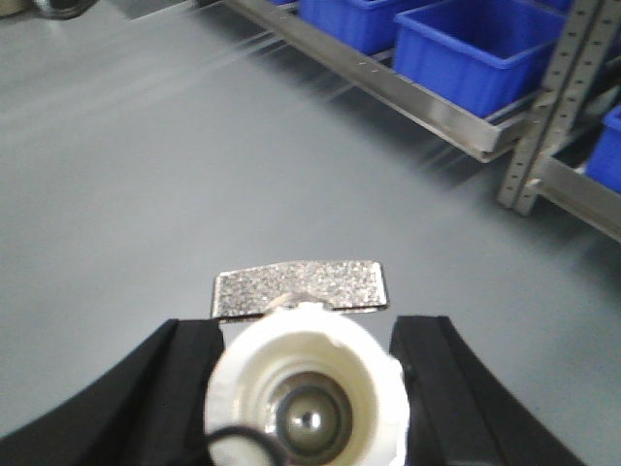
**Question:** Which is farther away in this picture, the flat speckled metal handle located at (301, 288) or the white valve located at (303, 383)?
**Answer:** flat speckled metal handle

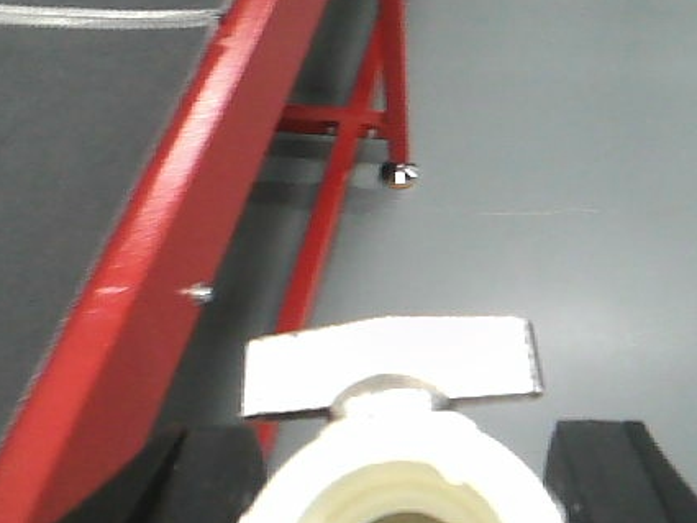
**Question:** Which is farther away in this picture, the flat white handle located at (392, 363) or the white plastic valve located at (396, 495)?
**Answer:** flat white handle

